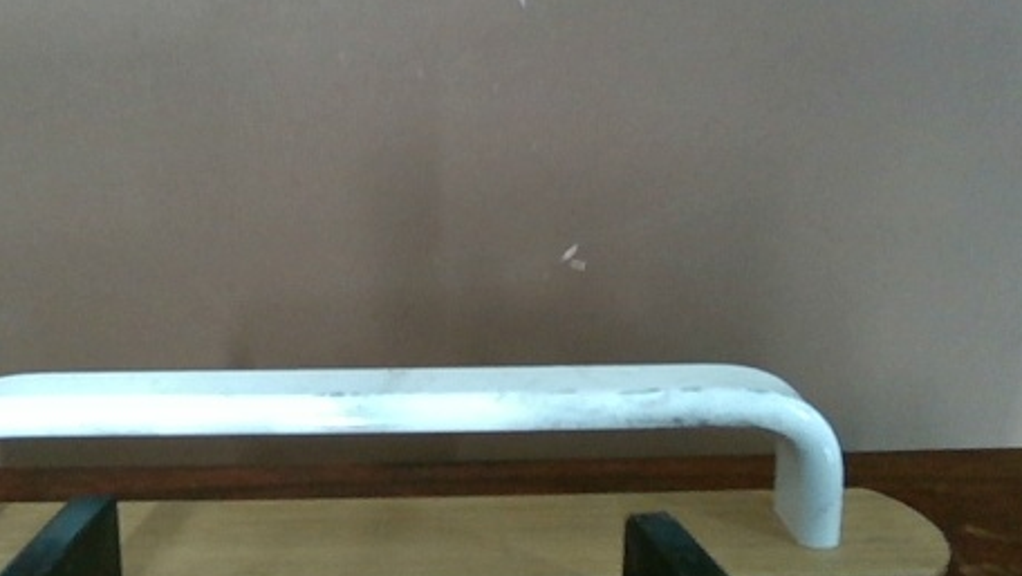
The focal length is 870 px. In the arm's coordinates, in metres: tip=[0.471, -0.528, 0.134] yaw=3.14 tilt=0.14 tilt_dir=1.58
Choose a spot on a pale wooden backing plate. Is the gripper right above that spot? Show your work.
Pale wooden backing plate: pixel (366, 547)
Where the gripper would land: (380, 544)
Gap right in the picture ≈ -0.004 m
Gap up in the picture ≈ -0.011 m
Picture right, in the arm's axes = (cos(yaw), sin(yaw)) = (cos(3.14), sin(3.14)) = (-1.000, 0.002)
Picture up, in the arm's axes = (-sin(yaw), cos(yaw)) = (-0.002, -1.000)
Move = gap right · picture right + gap up · picture up = -0.004 · (-1.000, 0.002) + (-0.011) · (-0.002, -1.000) = (0.004, 0.011) m
Goal = tip + move = (0.471, -0.528) + (0.004, 0.011) = (0.475, -0.517) m
Length of the move = √(0.004² + 0.011²) = 0.012 m
Lined up (within 0.02 m)? 0.012 < 0.02, so yes
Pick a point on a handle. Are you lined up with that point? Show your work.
Handle: pixel (680, 395)
Where the gripper would land: (380, 544)
Gap right in the picture ≈ 0.060 m
Gap up in the picture ≈ 0.021 m
Picture right, in the arm's axes = (cos(yaw), sin(yaw)) = (cos(3.14), sin(3.14)) = (-1.000, 0.002)
Picture up, in the arm's axes = (-sin(yaw), cos(yaw)) = (-0.002, -1.000)
Move = gap right · picture right + gap up · picture up = 0.060 · (-1.000, 0.002) + 0.021 · (-0.002, -1.000) = (-0.060, -0.021) m
Goal = tip + move = (0.471, -0.528) + (-0.060, -0.021) = (0.411, -0.549) m
Length of the move = √((-0.060)² + (-0.021)²) = 0.064 m
Lined up (within 0.02 m)? 0.064 ≥ 0.02, so no
